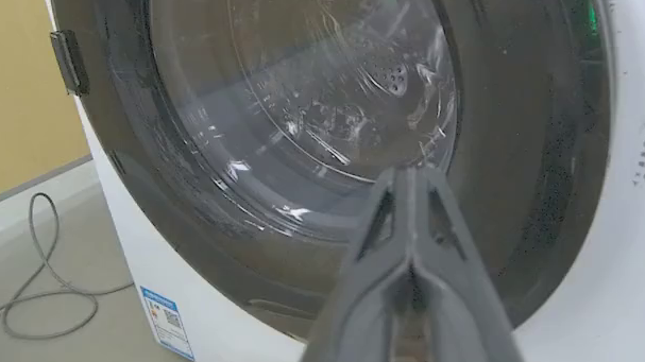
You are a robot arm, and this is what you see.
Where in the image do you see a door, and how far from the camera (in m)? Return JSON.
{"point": [543, 125], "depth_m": 0.279}

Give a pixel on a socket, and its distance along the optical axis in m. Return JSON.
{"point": null, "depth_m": null}

